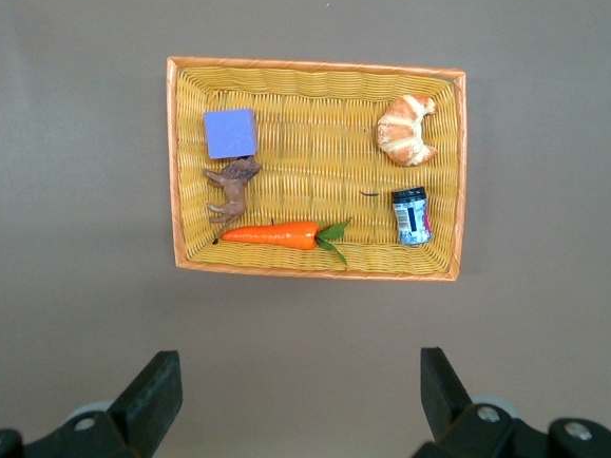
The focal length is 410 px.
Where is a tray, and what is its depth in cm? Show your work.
Pixel: (455, 163)
Opposite edges: (169, 164), (466, 175)
Apparent size = √((466 − 169)² + (175 − 164)²) = 297 px
Actual size ≈ 39.4 cm
Distance = focal length × actual size / apparent size = 410 × 39.4 / 297 = 54.4 cm
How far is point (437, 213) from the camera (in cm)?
59.0
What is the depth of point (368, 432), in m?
0.646
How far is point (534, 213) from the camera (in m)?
0.615
